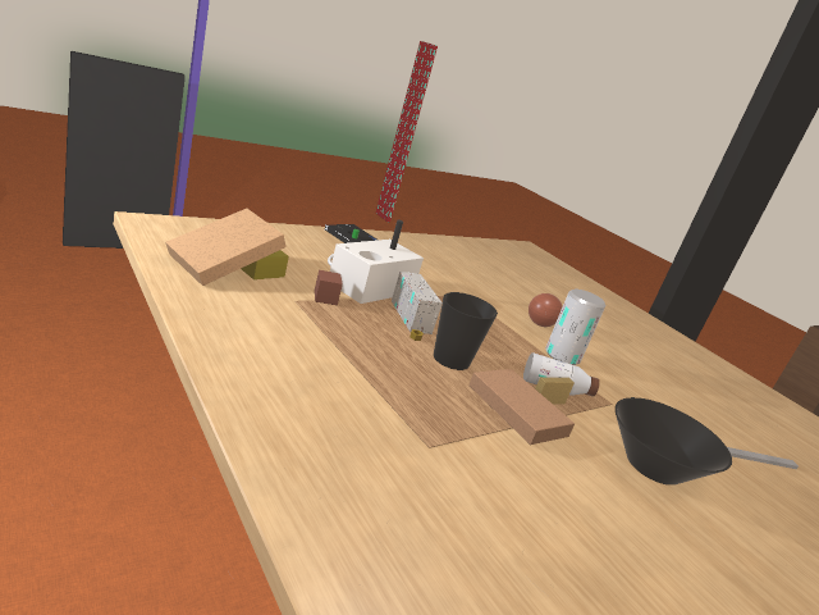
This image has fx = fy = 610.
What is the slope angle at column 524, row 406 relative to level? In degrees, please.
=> 0
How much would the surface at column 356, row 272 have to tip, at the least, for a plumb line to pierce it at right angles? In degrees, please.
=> 90
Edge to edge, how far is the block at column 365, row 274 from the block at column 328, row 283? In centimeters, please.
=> 2.2
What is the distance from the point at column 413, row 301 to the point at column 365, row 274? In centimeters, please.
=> 10.1
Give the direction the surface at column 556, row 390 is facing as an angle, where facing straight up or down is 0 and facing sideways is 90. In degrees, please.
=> 90
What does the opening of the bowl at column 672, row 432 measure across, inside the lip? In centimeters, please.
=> 15.2
